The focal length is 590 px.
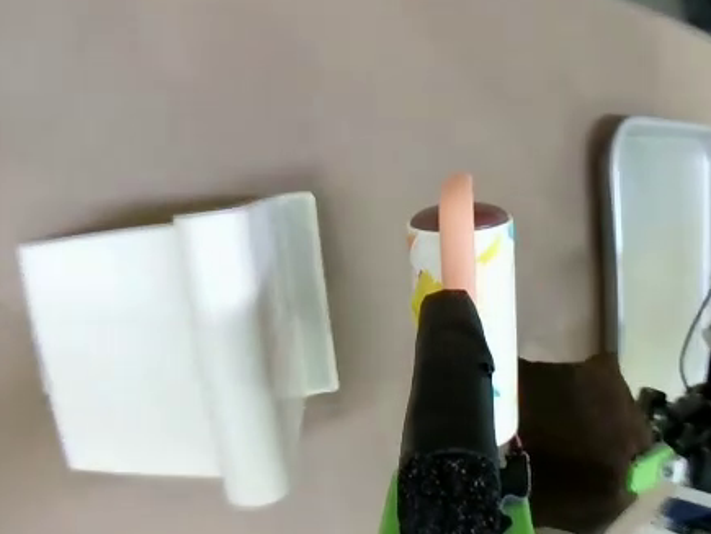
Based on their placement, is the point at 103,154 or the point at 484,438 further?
the point at 103,154

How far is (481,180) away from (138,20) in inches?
9.52

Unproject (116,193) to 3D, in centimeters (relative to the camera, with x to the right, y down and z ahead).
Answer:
(-10.8, -3.4, 25.3)

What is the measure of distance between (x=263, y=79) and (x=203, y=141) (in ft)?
0.153

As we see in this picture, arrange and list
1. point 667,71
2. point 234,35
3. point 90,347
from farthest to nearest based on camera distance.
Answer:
point 667,71
point 234,35
point 90,347

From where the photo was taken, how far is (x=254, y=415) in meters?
0.205

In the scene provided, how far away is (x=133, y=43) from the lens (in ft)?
0.819

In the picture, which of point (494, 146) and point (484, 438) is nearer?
point (484, 438)

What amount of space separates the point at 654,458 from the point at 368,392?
7.43 inches

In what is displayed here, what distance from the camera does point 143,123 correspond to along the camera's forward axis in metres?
0.258

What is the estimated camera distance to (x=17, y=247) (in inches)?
8.98

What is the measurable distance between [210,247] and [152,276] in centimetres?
3.7

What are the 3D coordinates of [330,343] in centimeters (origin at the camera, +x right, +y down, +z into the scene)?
(-1.3, 4.1, 31.8)

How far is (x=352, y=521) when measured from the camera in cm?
34.9

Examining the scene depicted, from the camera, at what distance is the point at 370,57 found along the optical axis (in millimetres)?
330

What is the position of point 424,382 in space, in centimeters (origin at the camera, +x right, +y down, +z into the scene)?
(1.5, 2.5, 12.8)

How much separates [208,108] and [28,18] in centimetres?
9.9

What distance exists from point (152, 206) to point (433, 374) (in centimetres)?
18.2

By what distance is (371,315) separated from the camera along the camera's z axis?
13.61 inches

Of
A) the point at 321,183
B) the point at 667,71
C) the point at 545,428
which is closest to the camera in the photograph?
the point at 321,183

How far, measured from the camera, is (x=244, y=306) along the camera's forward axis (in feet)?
0.652

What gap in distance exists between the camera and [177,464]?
0.751 feet

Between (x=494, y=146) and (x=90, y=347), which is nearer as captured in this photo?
(x=90, y=347)
